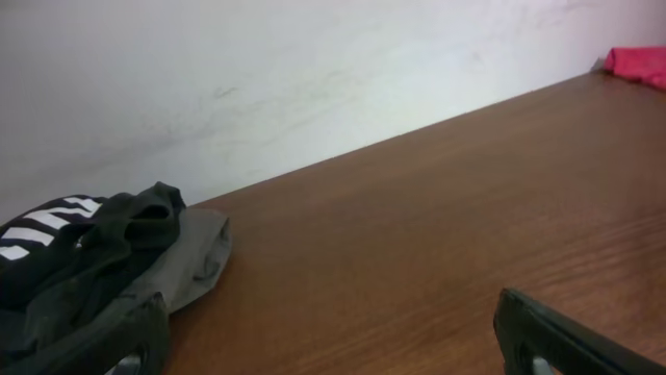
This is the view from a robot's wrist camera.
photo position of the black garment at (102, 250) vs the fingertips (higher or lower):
higher
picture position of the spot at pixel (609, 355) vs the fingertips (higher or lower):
lower
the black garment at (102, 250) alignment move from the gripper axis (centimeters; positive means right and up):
[-21, -12]
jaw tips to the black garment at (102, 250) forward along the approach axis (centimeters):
18
